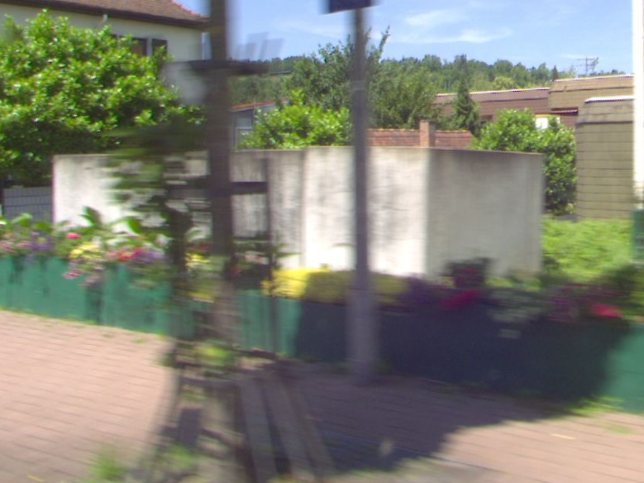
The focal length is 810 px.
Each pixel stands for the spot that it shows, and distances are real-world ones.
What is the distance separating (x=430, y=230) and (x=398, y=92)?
125ft

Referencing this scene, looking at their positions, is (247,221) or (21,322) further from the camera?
(21,322)

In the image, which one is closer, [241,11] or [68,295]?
[241,11]

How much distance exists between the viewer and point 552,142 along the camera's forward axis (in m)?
36.5

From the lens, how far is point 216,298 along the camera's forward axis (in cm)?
625

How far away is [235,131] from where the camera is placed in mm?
3289

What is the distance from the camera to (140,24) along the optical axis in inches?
1162

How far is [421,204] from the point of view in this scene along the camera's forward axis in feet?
27.0

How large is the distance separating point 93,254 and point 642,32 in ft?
19.9

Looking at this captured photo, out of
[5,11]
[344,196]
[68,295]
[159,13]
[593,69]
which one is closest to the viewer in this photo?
[68,295]

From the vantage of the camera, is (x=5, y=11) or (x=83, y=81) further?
(x=5, y=11)

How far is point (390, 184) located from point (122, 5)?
75.1ft

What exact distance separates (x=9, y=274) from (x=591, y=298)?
5.35 metres

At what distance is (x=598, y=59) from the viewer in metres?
54.6

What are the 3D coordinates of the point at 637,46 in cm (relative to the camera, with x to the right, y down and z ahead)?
(363, -215, 878)

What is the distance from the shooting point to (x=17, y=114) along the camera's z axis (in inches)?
813

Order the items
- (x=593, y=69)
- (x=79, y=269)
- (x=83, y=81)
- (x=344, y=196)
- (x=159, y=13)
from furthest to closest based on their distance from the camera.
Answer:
(x=593, y=69) > (x=159, y=13) > (x=83, y=81) > (x=344, y=196) > (x=79, y=269)

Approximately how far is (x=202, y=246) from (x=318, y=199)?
591cm

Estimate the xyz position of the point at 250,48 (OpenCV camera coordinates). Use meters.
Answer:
(-0.26, -0.71, 3.18)

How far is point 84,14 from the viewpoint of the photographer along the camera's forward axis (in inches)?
1110

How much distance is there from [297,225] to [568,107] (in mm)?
44121

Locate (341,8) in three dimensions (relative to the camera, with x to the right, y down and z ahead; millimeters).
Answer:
(109, -1291, 4689)

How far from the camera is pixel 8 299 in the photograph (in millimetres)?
8235
